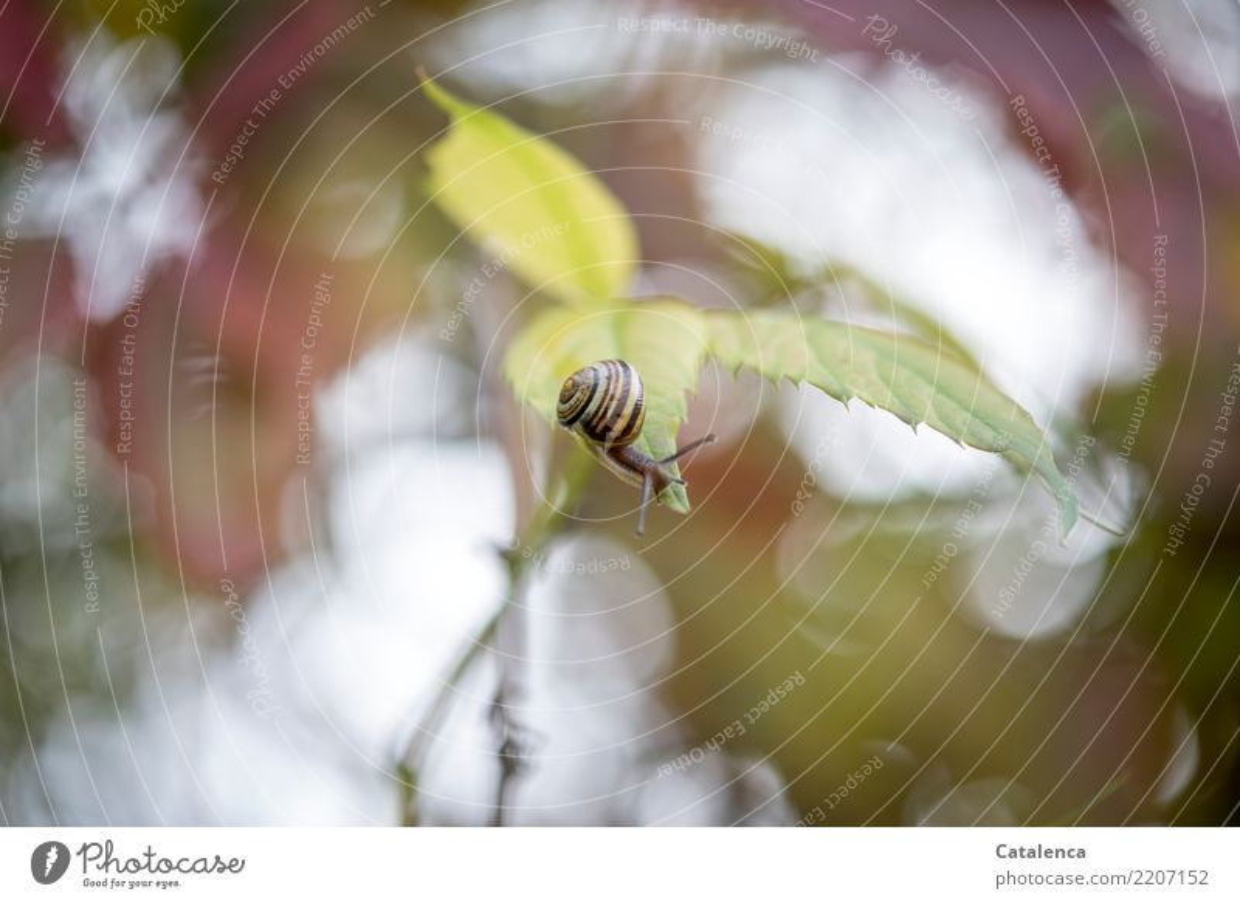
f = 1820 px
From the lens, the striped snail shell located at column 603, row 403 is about 12.6 inches away.
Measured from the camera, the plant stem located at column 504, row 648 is 14.5 inches away.
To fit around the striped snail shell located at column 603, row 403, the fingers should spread 0.6 inches.
